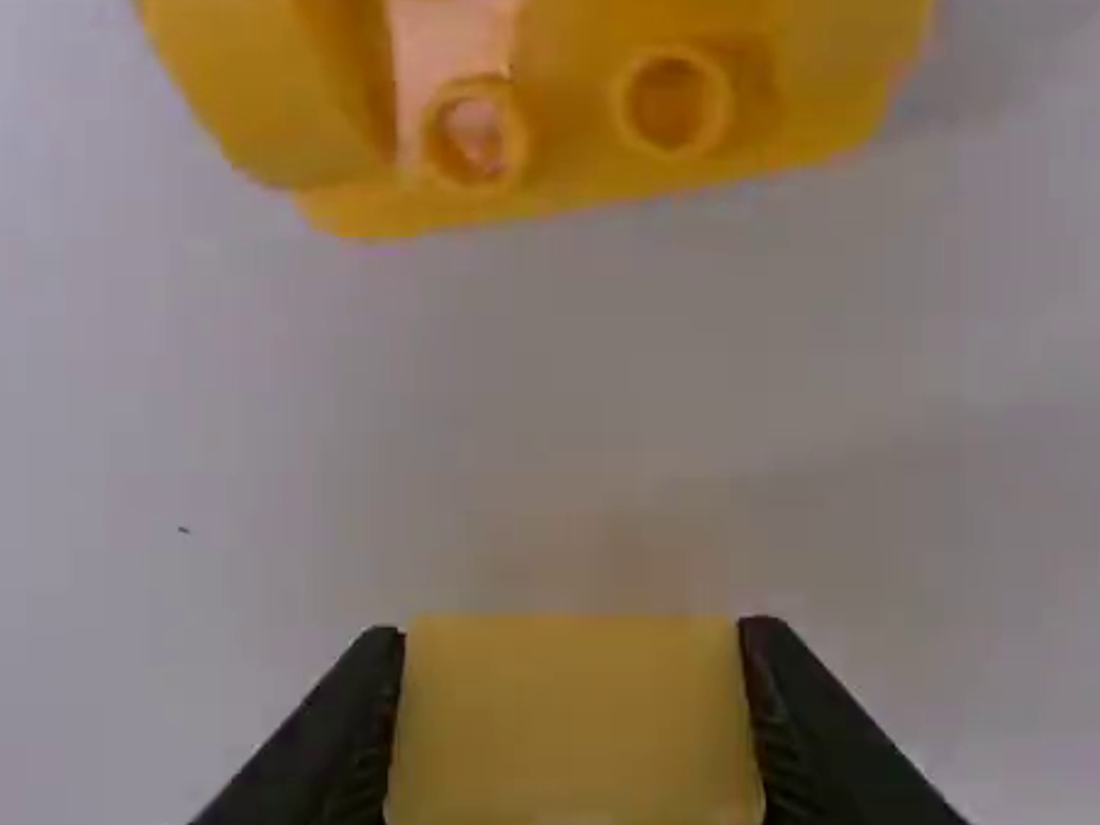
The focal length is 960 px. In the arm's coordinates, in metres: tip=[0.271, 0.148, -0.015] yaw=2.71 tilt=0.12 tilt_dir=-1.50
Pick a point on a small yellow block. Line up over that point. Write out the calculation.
Small yellow block: at (574, 743)
Going straight down, the gripper lands at: (583, 677)
Offset right in the picture ≈ 0.000 m
Offset up in the picture ≈ 0.005 m (measured parallel to the ground, though from here the point appears below the landing spot)
Picture right, in the arm's axes = (cos(yaw), sin(yaw)) = (cos(2.71), sin(2.71)) = (-0.908, 0.418)
Picture up, in the arm's axes = (-sin(yaw), cos(yaw)) = (-0.418, -0.908)
Move = offset right · picture right + offset up · picture up = 0.000 · (-0.908, 0.418) + 0.005 · (-0.418, -0.908) = (-0.002, -0.005) m
New position = tip + move = (0.271, 0.148) + (-0.002, -0.005) = (0.269, 0.143) m
Length of the move = √((-0.002)² + (-0.005)²) = 0.005 m
Lined up before the move (within 0.02 m)? 0.005 < 0.02, so yes
